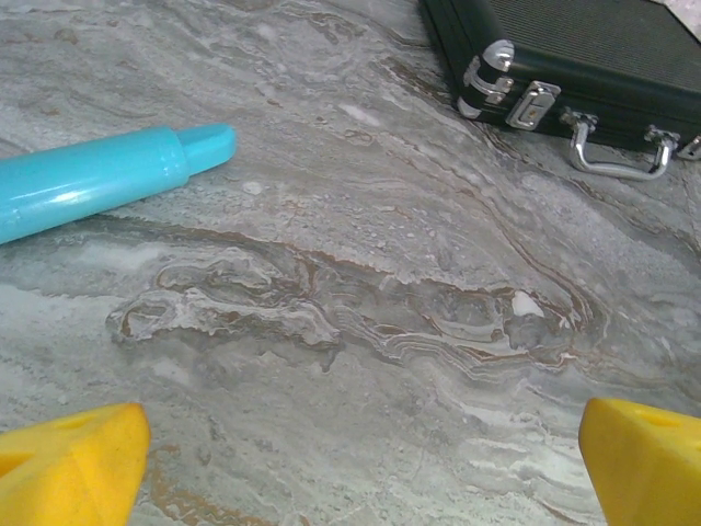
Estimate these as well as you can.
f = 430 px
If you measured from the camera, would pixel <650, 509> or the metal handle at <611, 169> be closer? Pixel <650, 509>
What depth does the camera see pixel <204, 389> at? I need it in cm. Roughly 18.4 cm
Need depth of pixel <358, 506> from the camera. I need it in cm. Roughly 17.6 cm
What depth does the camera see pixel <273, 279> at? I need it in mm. Roughly 223 mm
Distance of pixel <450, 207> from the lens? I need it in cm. Roughly 29.3 cm
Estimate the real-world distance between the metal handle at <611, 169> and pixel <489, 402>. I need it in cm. Roughly 26.0 cm
